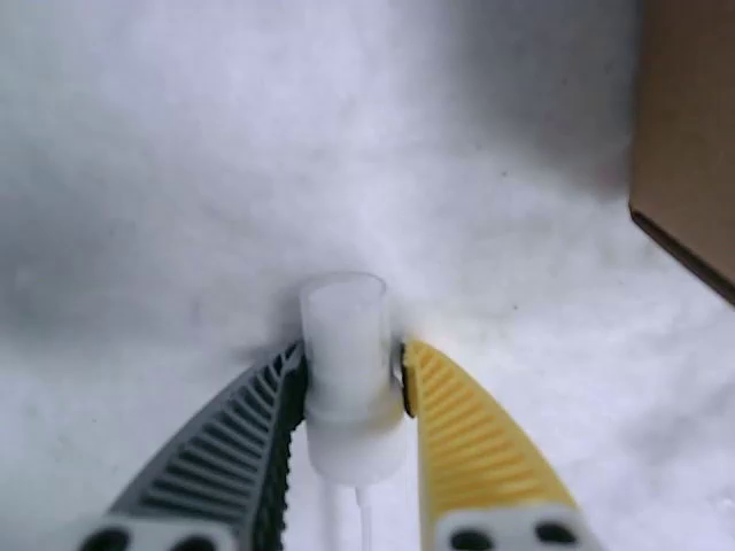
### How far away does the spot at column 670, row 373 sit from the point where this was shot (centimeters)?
About 13.4 cm from the camera.

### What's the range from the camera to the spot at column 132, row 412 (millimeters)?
Its depth is about 131 mm.

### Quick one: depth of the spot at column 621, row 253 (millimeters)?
It's roughly 119 mm from the lens.

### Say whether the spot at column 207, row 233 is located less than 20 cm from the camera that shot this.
Yes.

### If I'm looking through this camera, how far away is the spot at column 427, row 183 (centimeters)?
About 11.0 cm from the camera.

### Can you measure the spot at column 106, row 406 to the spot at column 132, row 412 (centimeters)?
They're about 0.6 cm apart.

